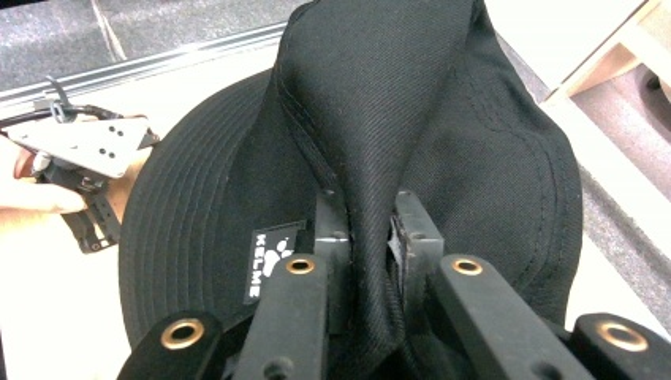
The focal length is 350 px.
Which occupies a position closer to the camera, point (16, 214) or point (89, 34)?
point (16, 214)

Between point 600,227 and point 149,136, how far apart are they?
4.609 feet

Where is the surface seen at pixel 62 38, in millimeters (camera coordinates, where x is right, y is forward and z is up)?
(-982, 1231, 544)

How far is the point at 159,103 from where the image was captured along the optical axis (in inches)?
17.36

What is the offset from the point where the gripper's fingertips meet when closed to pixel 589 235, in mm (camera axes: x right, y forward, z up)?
(863, 1056, -149)

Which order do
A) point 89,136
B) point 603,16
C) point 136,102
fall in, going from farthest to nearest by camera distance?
point 603,16, point 136,102, point 89,136

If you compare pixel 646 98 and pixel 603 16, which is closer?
pixel 603 16

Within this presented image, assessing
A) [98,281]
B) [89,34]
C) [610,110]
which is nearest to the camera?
[98,281]

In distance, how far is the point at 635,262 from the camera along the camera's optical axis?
1.147m

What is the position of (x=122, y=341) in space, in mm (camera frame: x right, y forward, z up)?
(-203, 326, -145)

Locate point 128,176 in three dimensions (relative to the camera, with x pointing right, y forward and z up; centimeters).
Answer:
(-23.1, 38.4, 1.5)

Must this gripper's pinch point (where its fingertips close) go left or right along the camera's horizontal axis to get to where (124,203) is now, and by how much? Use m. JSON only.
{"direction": "left", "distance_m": 0.235}

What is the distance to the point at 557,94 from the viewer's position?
1348 mm

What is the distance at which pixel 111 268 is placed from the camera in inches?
13.86

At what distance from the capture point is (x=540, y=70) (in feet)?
4.448

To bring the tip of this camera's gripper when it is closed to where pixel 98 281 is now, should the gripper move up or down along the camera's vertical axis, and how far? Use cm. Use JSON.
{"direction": "down", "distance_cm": 8.6}

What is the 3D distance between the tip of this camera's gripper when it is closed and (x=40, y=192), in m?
0.294

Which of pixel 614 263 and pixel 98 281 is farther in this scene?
pixel 614 263

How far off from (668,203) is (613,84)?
583 mm

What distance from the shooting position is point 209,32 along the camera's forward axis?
1356mm

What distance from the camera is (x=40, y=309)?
32.8 cm

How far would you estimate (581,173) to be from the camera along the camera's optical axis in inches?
50.44

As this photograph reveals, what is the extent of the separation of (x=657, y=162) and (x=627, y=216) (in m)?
0.345

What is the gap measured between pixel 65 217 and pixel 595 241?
56.08 inches

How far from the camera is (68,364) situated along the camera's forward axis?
0.312 m

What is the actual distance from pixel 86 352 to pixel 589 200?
1.475 meters

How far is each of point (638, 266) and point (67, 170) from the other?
153.0cm
